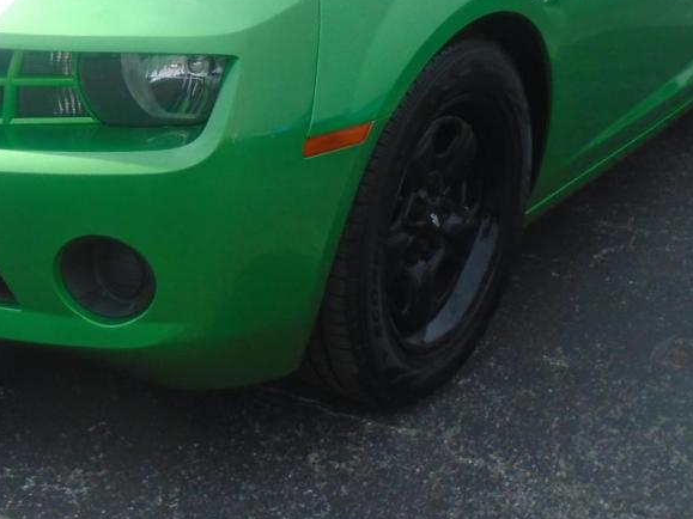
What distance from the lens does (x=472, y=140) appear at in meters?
2.97

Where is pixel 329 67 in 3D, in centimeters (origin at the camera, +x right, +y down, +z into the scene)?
(-3, -33, 238)

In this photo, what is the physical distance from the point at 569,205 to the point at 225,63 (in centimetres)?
221

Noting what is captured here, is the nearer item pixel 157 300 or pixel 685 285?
pixel 157 300

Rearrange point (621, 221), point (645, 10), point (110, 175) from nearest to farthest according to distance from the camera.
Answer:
1. point (110, 175)
2. point (645, 10)
3. point (621, 221)

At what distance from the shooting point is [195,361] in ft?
7.99

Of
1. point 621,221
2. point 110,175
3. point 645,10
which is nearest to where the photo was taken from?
point 110,175

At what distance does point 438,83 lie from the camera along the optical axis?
2.66 m

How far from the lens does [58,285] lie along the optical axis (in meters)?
2.34

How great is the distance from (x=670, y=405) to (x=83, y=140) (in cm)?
148

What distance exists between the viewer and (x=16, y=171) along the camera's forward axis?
225 cm

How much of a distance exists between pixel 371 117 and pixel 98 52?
0.50m

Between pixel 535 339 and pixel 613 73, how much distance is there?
2.24 ft

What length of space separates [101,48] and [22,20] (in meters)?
0.16

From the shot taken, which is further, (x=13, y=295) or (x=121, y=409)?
(x=121, y=409)

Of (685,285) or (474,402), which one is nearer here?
(474,402)

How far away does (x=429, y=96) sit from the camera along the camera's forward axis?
2637 mm

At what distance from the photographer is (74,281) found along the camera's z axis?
2368 mm

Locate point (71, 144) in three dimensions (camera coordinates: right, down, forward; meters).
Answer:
(-0.46, -0.19, 2.30)

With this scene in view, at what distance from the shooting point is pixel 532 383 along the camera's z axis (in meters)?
3.16

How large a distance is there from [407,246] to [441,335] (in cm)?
26

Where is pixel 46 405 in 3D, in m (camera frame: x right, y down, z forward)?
(-0.61, 0.30, 2.83)

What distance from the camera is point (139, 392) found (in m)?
2.93
